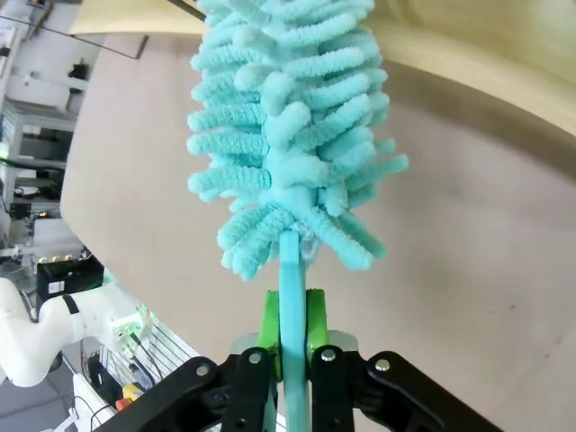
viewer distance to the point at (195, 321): 49 centimetres.
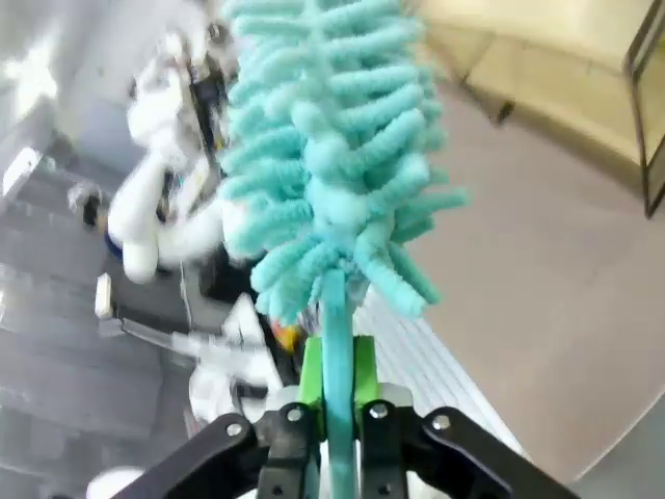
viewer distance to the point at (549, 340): 55 centimetres.
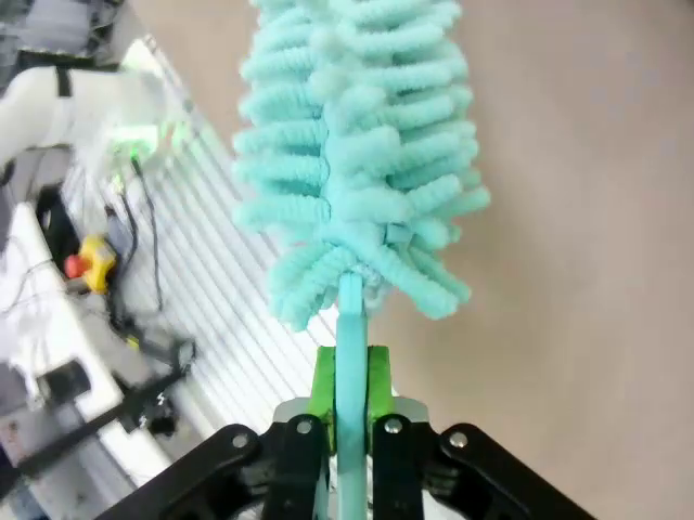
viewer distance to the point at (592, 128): 24 centimetres.
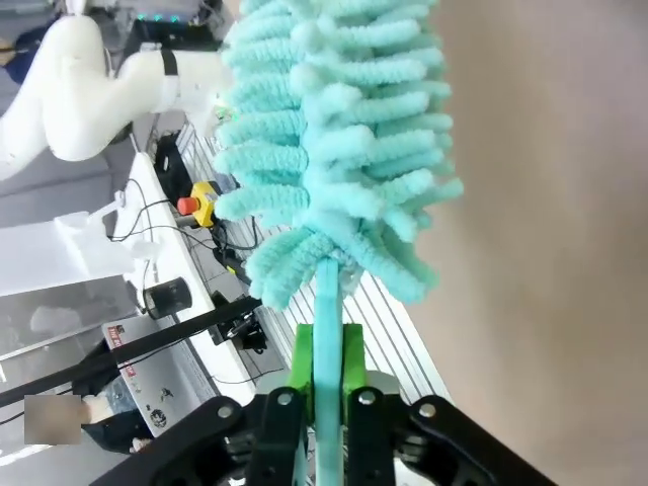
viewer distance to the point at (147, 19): 177 centimetres.
